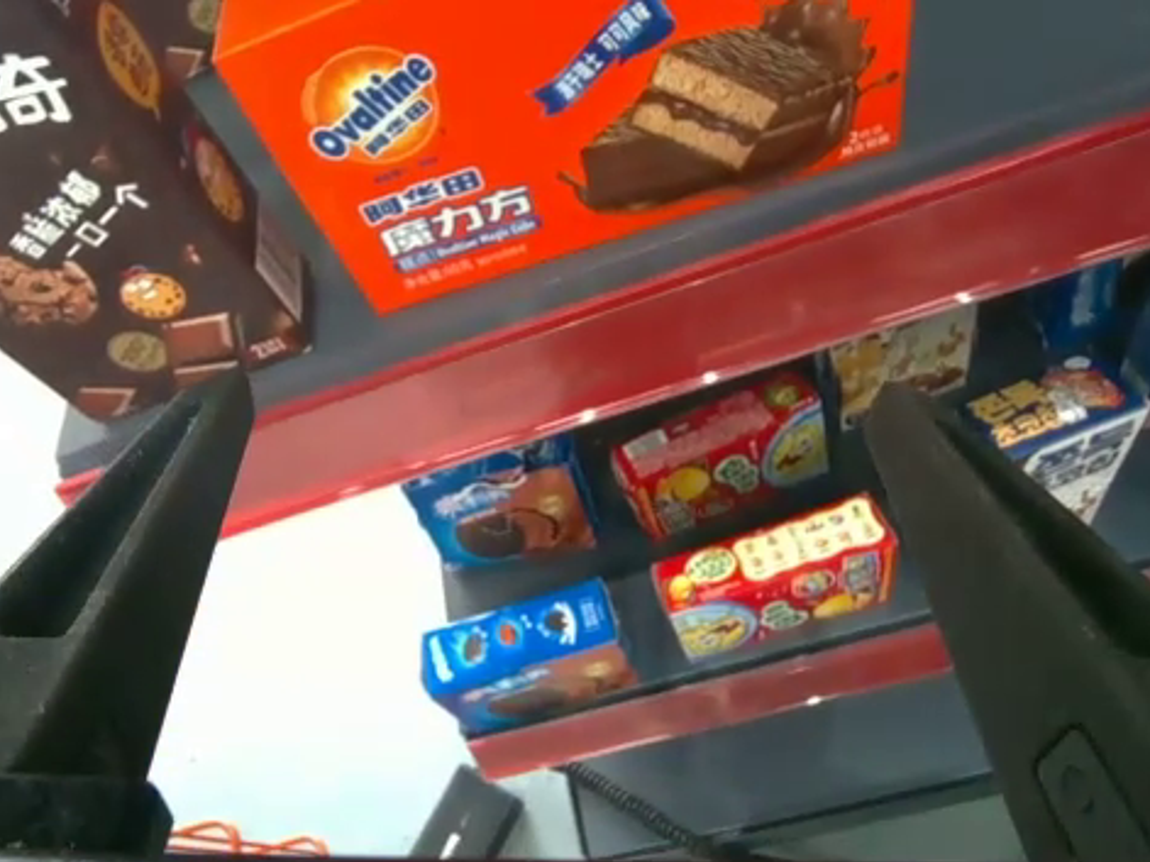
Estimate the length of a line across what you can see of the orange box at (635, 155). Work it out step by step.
Real size: about 16.0 cm
Opposite edges: (274, 155), (872, 155)
Apparent size = 872 - 274 = 598 px
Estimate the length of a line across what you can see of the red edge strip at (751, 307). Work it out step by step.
Real size: about 3.3 cm
Opposite edges: (734, 251), (769, 363)
Apparent size = sqrt((769 - 734)^2 + (363 - 251)^2) = 117 px
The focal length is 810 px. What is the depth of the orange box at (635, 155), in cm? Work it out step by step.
Distance from the camera = focal length * real size / apparent size = 810 * 16.0 / 598 = 21.7 cm
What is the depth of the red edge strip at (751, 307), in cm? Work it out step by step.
Distance from the camera = focal length * real size / apparent size = 810 * 3.3 / 117 = 22.8 cm
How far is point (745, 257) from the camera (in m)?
0.217
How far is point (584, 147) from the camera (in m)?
0.208
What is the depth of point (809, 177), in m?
0.223
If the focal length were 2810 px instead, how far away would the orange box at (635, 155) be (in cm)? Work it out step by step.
Distance from the camera = focal length * real size / apparent size = 2810 * 16.0 / 598 = 75.2 cm
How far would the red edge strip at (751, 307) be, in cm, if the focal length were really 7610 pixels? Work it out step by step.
Distance from the camera = focal length * real size / apparent size = 7610 * 3.3 / 117 = 214.6 cm
